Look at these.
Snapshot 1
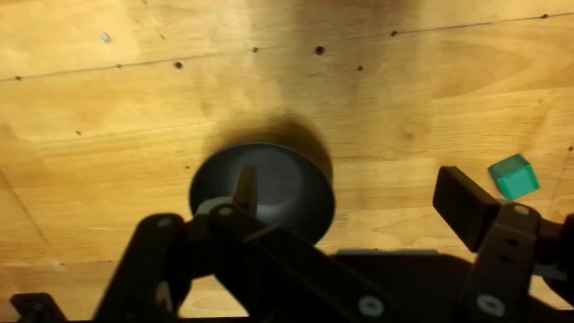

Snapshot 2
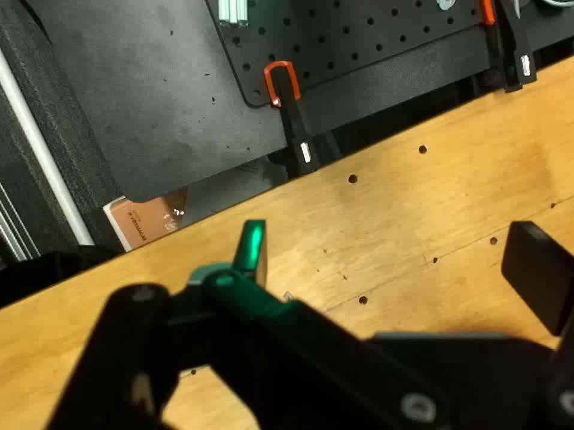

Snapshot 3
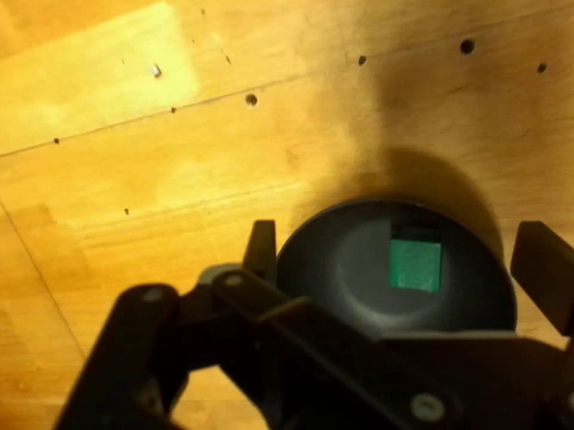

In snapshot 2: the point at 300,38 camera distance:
47 cm
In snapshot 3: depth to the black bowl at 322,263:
37 cm
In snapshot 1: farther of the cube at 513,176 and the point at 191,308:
the point at 191,308
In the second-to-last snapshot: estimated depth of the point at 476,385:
8 cm
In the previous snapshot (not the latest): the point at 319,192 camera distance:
48 cm
